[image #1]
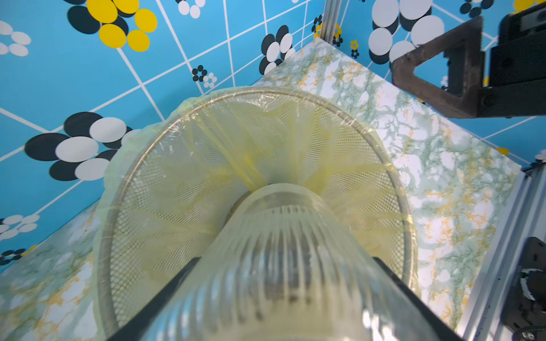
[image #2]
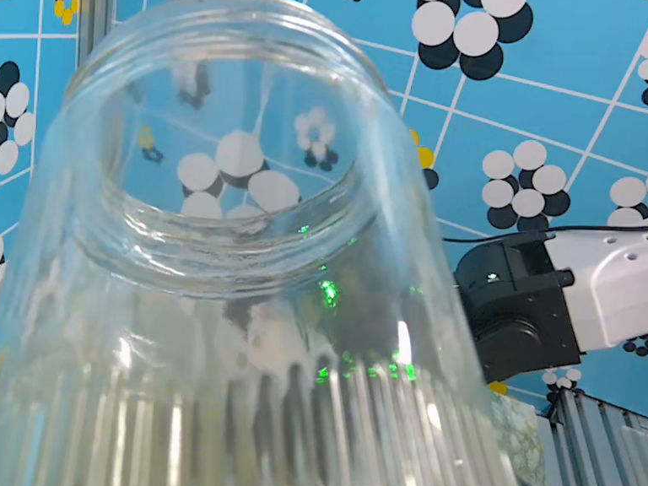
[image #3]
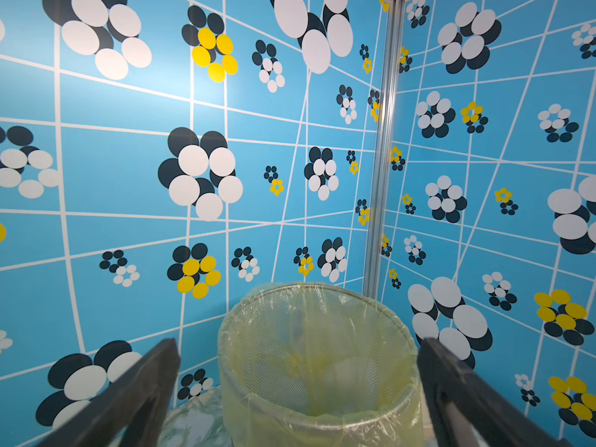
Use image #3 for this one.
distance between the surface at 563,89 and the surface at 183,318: 34.0 in.
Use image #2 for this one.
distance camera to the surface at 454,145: 29.0 in.
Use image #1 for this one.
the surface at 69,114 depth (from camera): 12.6 in.
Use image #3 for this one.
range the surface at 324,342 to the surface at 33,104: 22.1 in.
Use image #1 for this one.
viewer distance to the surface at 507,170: 19.8 in.
